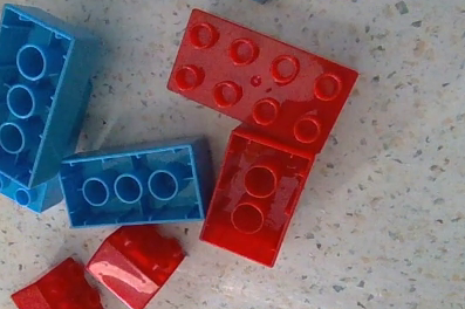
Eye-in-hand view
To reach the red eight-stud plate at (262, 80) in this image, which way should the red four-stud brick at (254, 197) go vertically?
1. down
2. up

2

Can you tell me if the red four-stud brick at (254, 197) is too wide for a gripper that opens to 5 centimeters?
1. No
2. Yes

1

